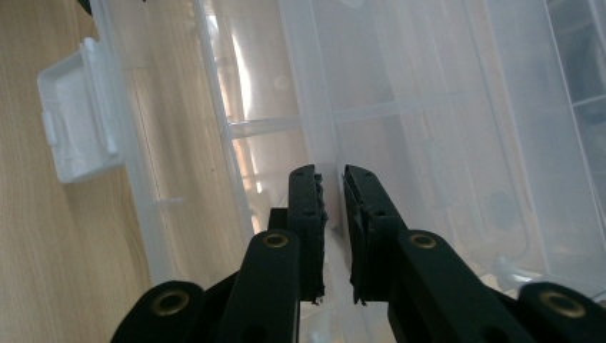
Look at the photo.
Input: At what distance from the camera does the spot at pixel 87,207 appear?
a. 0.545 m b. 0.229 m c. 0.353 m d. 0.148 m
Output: b.
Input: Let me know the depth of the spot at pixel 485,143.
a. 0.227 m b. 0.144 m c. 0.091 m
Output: a.
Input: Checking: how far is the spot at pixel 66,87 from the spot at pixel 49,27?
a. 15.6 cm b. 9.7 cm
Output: b.
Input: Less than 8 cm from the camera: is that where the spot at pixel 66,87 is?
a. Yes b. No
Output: b.
